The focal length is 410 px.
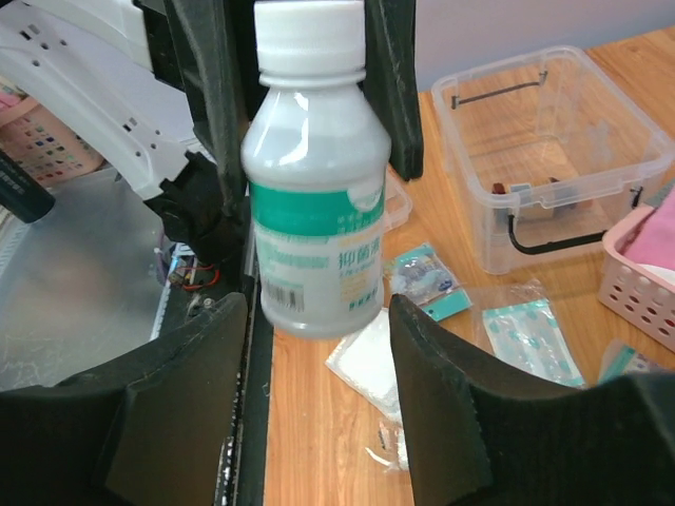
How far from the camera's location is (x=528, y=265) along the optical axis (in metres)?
0.438

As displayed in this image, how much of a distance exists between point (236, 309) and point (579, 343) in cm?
36.1

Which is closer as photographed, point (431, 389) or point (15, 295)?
point (431, 389)

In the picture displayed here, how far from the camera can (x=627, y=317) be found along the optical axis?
1.215 feet

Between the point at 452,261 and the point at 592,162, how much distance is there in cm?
19.2

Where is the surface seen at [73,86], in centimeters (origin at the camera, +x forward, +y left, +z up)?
(37.8, 24.3, 15.2)

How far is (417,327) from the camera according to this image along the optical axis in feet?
0.361

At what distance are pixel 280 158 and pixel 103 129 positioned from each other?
0.375 m

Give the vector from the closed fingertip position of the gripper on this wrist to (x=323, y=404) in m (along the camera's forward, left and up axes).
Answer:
(0.257, 0.005, -0.133)

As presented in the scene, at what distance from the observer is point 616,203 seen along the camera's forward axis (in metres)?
0.363

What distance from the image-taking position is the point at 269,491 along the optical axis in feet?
1.207

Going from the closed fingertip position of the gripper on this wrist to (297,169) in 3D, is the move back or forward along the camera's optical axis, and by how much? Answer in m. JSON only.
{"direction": "back", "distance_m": 0.044}

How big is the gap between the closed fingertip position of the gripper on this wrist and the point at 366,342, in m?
0.281

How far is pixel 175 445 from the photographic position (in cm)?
8.4

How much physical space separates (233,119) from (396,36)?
54mm

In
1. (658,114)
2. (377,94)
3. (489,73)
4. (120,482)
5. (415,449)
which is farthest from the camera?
(658,114)

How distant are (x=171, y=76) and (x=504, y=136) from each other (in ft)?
1.492

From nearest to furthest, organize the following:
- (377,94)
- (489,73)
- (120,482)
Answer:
(120,482) → (377,94) → (489,73)

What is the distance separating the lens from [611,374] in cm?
32.7

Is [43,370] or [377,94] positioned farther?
[43,370]

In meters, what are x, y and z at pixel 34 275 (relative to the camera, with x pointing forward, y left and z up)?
(0.664, 0.491, -0.042)

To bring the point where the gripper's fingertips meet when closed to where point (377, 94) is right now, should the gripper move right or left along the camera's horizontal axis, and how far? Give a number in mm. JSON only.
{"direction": "right", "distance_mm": 20}

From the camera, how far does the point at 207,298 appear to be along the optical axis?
0.524m

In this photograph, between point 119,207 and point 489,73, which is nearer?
point 489,73

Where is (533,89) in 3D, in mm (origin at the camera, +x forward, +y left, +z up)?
(505, -247, 200)

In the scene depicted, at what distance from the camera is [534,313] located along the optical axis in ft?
1.322

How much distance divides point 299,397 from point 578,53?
0.477 meters
